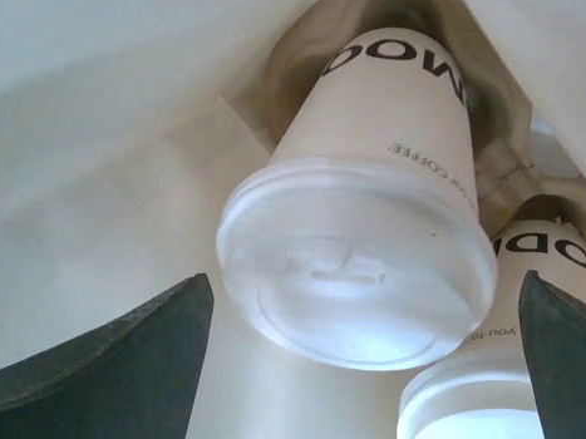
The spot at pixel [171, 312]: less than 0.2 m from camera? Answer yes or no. yes
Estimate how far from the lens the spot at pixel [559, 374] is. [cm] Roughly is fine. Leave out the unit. 11
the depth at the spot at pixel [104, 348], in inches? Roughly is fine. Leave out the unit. 4
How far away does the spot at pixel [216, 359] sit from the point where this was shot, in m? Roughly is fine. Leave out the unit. 0.27
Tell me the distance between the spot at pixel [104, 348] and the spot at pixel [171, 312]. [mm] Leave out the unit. 24
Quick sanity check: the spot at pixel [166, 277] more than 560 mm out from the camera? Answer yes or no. no
